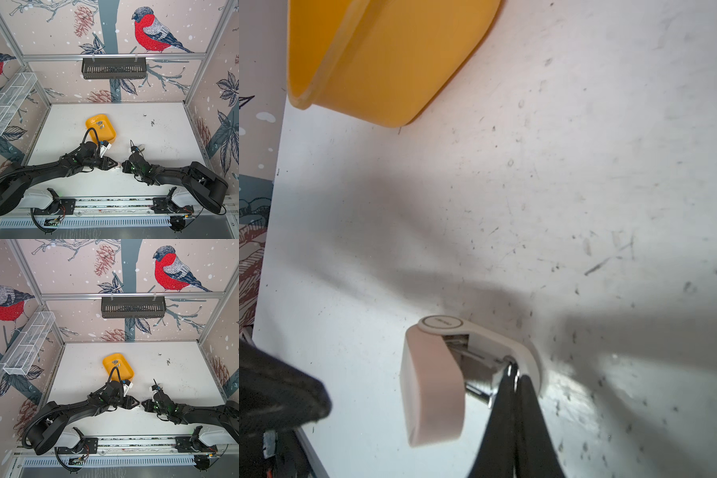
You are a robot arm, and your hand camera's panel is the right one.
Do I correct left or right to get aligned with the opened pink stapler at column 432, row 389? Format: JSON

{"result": "left"}

